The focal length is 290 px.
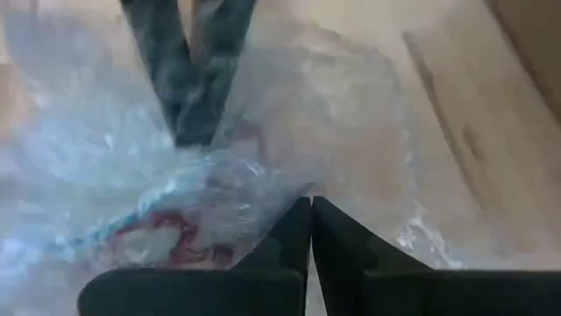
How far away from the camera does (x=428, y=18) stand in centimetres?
25.9

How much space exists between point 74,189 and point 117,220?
37 mm

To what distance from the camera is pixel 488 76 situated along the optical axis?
0.24 meters

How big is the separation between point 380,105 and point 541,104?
13.4 cm

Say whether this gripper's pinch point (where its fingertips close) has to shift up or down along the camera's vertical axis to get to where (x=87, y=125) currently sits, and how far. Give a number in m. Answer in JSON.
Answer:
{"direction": "up", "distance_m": 0.041}

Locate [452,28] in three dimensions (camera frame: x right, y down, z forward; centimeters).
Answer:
(15.6, -11.9, 25.6)

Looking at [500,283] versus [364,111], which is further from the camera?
[364,111]

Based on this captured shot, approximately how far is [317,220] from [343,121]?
14.6 cm

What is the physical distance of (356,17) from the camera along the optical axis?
0.26 metres

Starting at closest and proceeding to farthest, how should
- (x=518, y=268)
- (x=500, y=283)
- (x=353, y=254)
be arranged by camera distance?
(x=500, y=283) → (x=353, y=254) → (x=518, y=268)

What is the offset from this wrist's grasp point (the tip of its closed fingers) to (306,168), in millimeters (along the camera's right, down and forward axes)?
(8, -12, 97)

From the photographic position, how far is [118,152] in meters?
0.19

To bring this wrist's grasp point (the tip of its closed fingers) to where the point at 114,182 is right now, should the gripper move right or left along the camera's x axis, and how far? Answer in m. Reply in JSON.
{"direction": "left", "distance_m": 0.122}

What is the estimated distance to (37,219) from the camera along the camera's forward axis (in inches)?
7.07

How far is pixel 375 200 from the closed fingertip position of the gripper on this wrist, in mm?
107

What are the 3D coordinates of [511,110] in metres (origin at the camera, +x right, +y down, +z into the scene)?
(0.187, -0.040, 0.228)

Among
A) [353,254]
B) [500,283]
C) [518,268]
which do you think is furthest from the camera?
[518,268]

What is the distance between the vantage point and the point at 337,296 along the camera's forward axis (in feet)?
0.24

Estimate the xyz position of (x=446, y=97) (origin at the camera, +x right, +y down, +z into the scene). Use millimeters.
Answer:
(135, -50, 231)

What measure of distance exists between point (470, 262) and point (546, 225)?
0.216 feet

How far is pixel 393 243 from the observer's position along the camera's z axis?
189 millimetres

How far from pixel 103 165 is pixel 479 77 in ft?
0.98

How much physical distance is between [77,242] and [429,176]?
0.24 meters

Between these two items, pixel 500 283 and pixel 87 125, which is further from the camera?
pixel 87 125

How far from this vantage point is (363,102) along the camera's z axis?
0.23 metres

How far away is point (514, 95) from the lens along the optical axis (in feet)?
0.77
